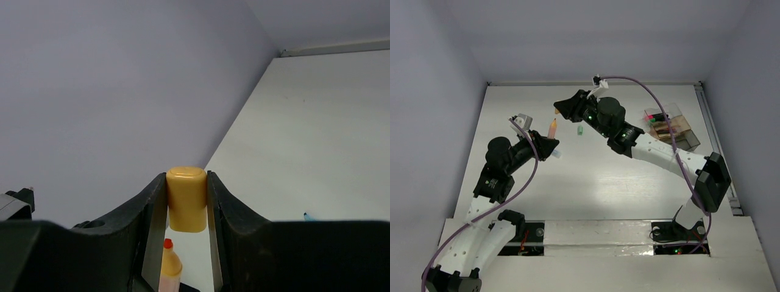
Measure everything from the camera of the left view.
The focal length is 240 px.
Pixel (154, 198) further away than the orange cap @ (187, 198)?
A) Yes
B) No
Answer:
B
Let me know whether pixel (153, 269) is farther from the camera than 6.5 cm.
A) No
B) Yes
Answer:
B
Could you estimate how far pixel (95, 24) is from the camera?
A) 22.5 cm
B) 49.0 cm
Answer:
B
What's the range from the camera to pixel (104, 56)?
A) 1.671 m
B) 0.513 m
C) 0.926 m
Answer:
B
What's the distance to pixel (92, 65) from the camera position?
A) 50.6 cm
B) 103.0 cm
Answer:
A
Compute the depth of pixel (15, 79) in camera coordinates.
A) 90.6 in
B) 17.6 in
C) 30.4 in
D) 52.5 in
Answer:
B
